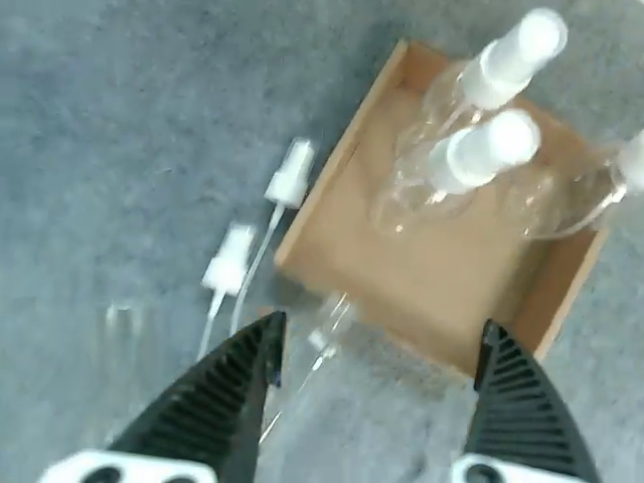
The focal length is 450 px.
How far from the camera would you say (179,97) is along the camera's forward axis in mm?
285

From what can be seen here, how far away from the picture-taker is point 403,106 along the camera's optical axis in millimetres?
289

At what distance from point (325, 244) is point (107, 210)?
13.4cm

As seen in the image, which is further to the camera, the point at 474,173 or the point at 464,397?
the point at 464,397

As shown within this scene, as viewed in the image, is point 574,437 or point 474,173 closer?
point 574,437

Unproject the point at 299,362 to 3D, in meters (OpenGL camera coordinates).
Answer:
(-0.021, -0.073, -0.275)

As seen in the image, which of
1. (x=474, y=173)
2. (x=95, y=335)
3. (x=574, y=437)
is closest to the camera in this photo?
(x=574, y=437)

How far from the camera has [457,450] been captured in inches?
10.81

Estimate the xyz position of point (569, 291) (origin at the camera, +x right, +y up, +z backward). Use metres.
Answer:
(0.126, -0.026, -0.244)

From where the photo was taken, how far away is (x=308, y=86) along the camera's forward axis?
290 mm

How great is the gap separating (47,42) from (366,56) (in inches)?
7.92

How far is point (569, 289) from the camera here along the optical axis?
0.804 feet

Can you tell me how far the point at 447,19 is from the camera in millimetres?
299

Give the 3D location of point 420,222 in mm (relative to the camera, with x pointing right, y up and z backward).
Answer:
(54, 12, -283)

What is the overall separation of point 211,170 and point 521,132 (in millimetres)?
193

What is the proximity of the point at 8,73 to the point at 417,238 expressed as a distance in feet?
0.90

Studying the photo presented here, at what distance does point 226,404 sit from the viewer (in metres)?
0.09

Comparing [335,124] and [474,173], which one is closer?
[474,173]

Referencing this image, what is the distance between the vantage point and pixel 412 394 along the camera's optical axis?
0.28 metres

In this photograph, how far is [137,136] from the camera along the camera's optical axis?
28.2cm

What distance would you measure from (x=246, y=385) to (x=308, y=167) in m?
0.19

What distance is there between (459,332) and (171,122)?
220 mm

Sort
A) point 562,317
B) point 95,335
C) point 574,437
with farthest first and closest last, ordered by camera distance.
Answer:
1. point 95,335
2. point 562,317
3. point 574,437
